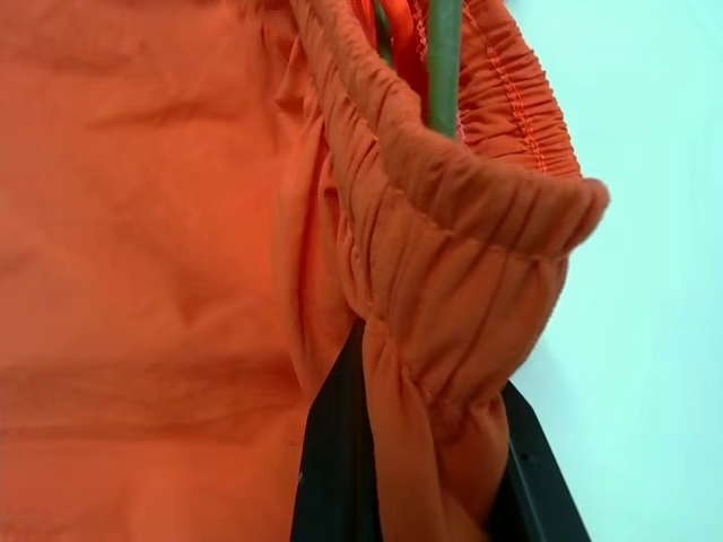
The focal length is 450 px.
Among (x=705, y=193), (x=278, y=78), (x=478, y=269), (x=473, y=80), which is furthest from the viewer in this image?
(x=705, y=193)

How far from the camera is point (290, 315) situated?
10.0cm

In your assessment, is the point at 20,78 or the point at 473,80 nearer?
the point at 473,80

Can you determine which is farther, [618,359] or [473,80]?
[618,359]

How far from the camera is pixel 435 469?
2.29 inches

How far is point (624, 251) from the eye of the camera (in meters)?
0.199

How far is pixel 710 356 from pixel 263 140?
211mm

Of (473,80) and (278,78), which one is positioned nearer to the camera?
(473,80)

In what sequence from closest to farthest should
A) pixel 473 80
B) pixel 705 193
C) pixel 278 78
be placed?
pixel 473 80 < pixel 278 78 < pixel 705 193

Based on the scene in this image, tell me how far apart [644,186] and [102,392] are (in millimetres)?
235

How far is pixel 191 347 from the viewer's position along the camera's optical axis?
0.107m

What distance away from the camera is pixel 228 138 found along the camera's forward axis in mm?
141

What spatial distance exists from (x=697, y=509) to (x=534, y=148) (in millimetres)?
177

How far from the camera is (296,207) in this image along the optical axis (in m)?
0.106

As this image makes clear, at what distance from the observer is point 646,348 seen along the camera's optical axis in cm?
19.0

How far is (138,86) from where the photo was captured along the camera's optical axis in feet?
0.492

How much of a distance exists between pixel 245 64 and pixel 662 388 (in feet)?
0.689

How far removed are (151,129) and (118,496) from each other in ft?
0.354

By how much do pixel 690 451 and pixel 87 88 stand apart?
10.75 inches

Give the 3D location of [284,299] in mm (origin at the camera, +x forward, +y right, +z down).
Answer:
(102, -16, 6)

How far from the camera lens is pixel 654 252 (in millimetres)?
202

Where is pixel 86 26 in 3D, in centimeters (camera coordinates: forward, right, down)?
(15.5, -9.5, -8.7)

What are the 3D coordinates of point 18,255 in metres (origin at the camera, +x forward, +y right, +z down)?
(0.129, -0.099, -0.005)
